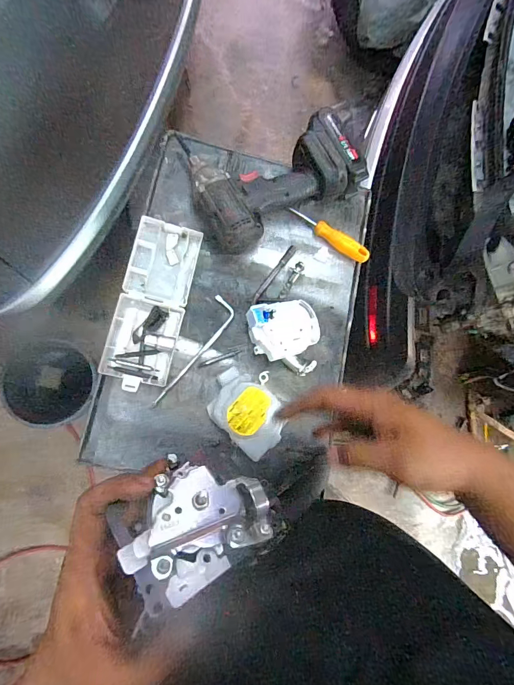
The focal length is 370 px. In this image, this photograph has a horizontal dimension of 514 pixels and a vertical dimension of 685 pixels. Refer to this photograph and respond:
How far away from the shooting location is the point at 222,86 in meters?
1.536

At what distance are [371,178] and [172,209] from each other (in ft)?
2.731

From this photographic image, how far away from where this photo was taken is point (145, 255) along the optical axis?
504 mm

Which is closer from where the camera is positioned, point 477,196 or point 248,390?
point 248,390

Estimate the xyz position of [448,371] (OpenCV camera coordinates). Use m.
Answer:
(0.774, 0.119, 1.482)

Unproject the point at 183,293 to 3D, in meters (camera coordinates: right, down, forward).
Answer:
(-0.103, -0.069, 0.510)

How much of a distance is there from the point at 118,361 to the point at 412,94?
1.120 metres

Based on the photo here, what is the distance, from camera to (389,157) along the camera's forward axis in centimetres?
105.6

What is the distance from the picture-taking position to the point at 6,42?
31.77 inches

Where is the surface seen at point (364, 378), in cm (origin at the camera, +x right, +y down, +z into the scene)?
(33.3, 11.3, 113.3)

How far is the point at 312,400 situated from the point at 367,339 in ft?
2.685

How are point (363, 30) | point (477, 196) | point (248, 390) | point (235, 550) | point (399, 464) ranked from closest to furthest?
point (235, 550) < point (399, 464) < point (248, 390) < point (477, 196) < point (363, 30)

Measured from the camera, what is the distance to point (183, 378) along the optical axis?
0.495 meters

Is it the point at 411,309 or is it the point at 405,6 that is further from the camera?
the point at 405,6

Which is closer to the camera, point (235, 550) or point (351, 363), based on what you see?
point (235, 550)

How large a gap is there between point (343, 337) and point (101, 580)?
1.344 feet

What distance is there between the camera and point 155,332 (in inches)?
19.30

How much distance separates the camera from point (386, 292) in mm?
1026

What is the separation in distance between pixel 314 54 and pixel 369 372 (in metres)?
1.489

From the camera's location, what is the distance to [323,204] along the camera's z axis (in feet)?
1.845

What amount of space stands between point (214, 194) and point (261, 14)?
169.5 cm

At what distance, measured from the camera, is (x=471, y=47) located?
0.967 meters

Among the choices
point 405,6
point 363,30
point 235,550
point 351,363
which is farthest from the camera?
point 363,30
